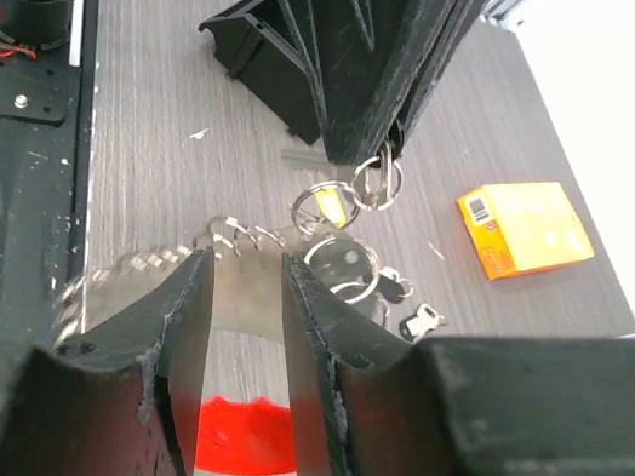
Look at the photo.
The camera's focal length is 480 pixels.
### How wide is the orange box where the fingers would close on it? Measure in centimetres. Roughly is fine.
11 cm

